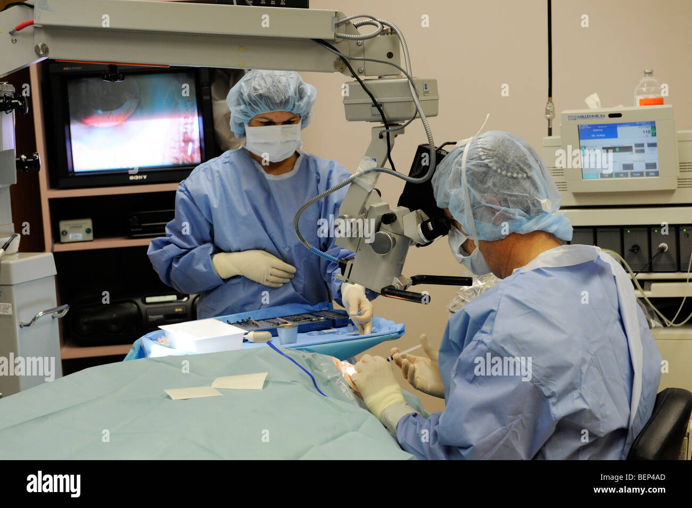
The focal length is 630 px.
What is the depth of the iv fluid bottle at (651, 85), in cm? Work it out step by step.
Edges: (649, 69), (649, 106)
Physical size ≈ 14.7 cm
Size in the image = 106 − 69 = 37 px
Distance = focal length × physical size / size in the image = 630 × 14.7 / 37 = 250.3 cm
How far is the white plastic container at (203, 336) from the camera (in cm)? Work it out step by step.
Edges: (167, 341), (246, 332)
Physical size ≈ 19.9 cm
Size in the image = √((246 − 167)² + (341 − 332)²) = 80 px
Distance = focal length × physical size / size in the image = 630 × 19.9 / 80 = 156.7 cm
